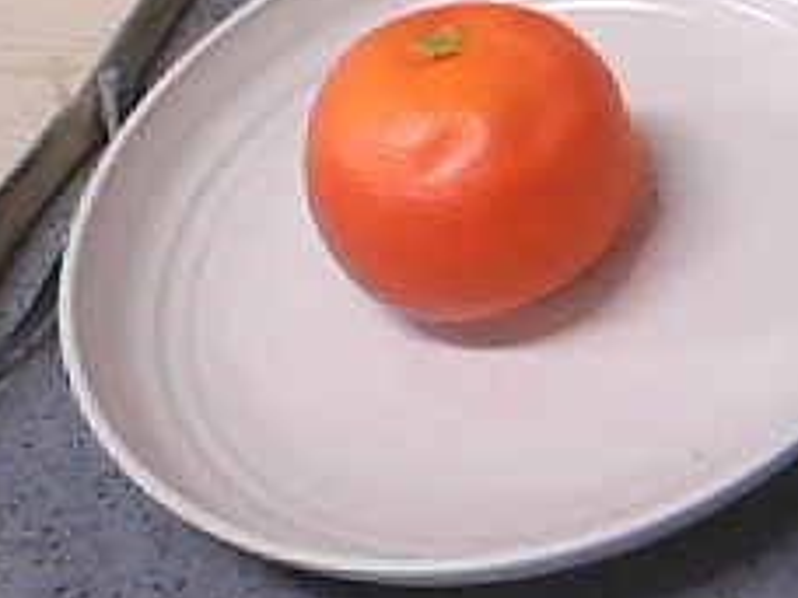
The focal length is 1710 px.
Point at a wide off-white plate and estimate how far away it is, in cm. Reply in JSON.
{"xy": [344, 438], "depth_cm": 35.5}
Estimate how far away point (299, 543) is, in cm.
31.7
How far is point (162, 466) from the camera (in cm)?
33.7
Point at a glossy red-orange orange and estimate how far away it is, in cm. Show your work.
Position in the image: (474, 148)
Edge pixels: (316, 220), (621, 98)
Span in the image = √((621 - 316)² + (220 - 98)²) = 328 px
Actual span ≈ 6.7 cm
Depth = focal length · actual span / span in the image = 1710 · 6.7 / 328 = 34.9 cm
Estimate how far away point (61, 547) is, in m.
0.358
